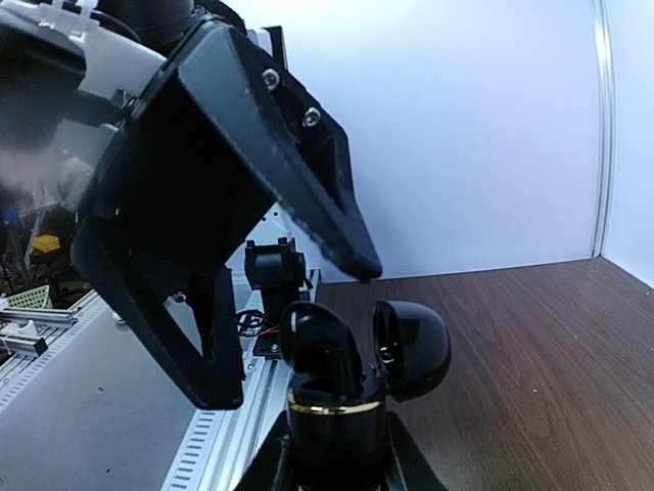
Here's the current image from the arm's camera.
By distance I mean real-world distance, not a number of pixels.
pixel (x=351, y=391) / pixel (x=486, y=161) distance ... 71.8 centimetres.
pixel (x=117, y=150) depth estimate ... 9.8 centimetres.
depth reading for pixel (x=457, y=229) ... 71.9 centimetres.
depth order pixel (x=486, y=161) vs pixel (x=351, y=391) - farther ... Pixel (x=486, y=161).
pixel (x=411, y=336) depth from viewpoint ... 7.2 centimetres.
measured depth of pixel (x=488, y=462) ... 27.1 centimetres.
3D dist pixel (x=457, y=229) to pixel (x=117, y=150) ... 70.9 centimetres.
